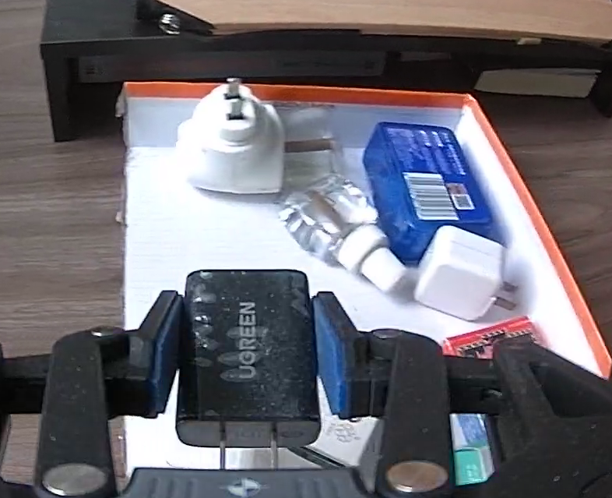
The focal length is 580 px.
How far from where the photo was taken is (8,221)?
298 mm

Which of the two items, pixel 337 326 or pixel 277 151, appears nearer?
pixel 337 326

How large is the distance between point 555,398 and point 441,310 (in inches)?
8.79

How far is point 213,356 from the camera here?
0.444 ft

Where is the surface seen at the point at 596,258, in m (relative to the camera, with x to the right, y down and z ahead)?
(0.203, 0.012, 0.370)

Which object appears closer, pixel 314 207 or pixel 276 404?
pixel 276 404

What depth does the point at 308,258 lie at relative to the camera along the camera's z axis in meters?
0.32

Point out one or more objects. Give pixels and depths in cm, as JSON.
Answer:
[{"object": "black UGREEN charger", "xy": [247, 357], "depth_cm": 13.6}]

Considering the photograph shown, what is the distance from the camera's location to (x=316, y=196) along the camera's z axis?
32.6cm

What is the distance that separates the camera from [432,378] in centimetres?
9.1

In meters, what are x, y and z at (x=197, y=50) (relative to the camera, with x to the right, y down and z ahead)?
(-0.061, -0.112, 0.312)

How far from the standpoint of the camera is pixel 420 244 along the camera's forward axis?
0.31 meters

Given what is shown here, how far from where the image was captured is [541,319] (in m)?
0.31

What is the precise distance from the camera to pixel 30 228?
0.979 ft

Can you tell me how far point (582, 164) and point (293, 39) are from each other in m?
0.26

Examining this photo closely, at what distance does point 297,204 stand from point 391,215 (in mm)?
54

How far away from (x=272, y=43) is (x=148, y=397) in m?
0.27

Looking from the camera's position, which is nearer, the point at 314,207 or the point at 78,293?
the point at 78,293
